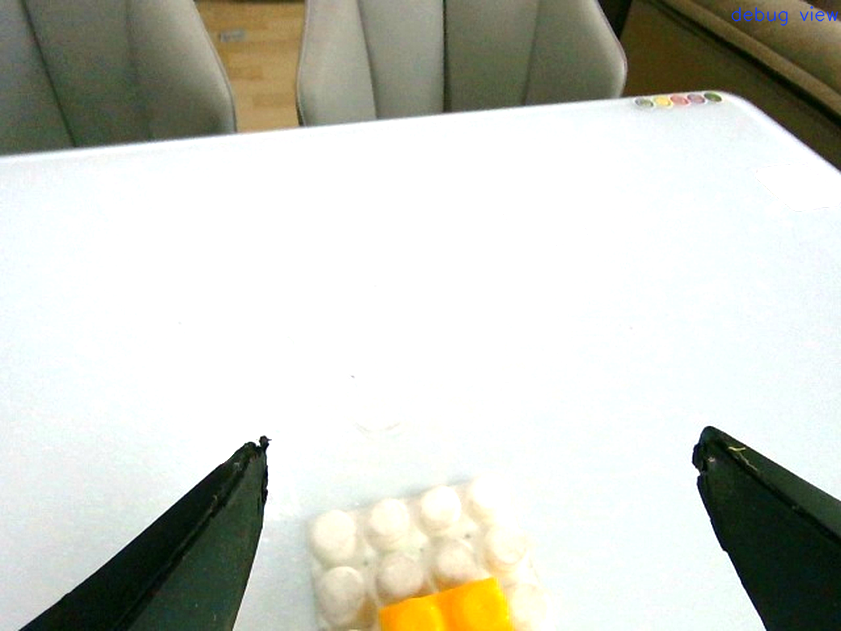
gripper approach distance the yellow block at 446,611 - 7.0 centimetres
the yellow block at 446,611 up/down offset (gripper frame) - down 17.5 centimetres
